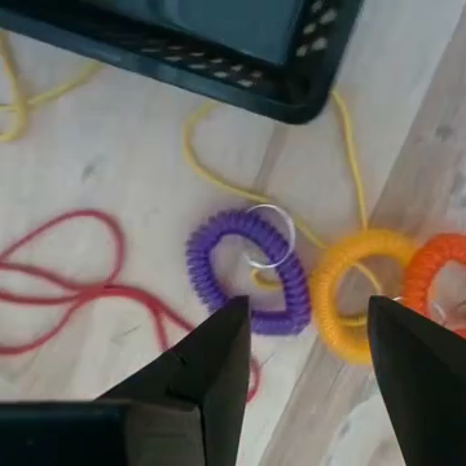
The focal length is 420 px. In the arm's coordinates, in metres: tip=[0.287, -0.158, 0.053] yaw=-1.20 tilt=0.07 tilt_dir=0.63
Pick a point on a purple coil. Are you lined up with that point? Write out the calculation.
Purple coil: pixel (247, 272)
Spot straight below the gripper: (297, 246)
Error right in the image ≈ -0.020 m
Error up in the image ≈ -0.014 m
Image right, in the arm's axes = (cos(yaw), sin(yaw)) = (cos(-1.20), sin(-1.20)) = (0.362, -0.932)
Image up, in the arm's axes = (-sin(yaw), cos(yaw)) = (0.932, 0.362)
Move = error right * image right + error up * image up = -0.020 * (0.362, -0.932) + (-0.014) * (0.932, 0.362) = (-0.020, 0.014) m
Target = tip + move = (0.287, -0.158) + (-0.020, 0.014) = (0.267, -0.144) m
Length of the move = sqrt((-0.020)^2 + 0.014^2) = 0.024 m
Lined up (within 0.02 m)? 0.024 >= 0.02, so no
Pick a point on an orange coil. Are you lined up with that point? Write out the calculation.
Orange coil: pixel (458, 290)
Spot straight below the gripper: (297, 246)
Error right in the image ≈ 0.063 m
Error up in the image ≈ -0.017 m
Image right, in the arm's axes = (cos(yaw), sin(yaw)) = (cos(-1.20), sin(-1.20)) = (0.362, -0.932)
Image up, in the arm's axes = (-sin(yaw), cos(yaw)) = (0.932, 0.362)
Move = error right * image right + error up * image up = 0.063 * (0.362, -0.932) + (-0.017) * (0.932, 0.362) = (0.007, -0.065) m
Target = tip + move = (0.287, -0.158) + (0.007, -0.065) = (0.294, -0.223) m
Length of the move = sqrt(0.007^2 + (-0.065)^2) = 0.065 m
Lined up (within 0.02 m)? 0.065 >= 0.02, so no
